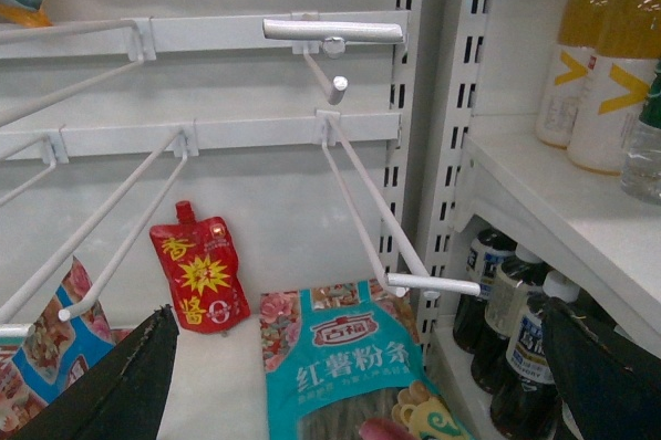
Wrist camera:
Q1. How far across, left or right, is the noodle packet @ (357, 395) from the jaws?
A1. 0.031 m to the right or so.

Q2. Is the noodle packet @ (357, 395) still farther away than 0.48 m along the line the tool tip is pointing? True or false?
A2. False

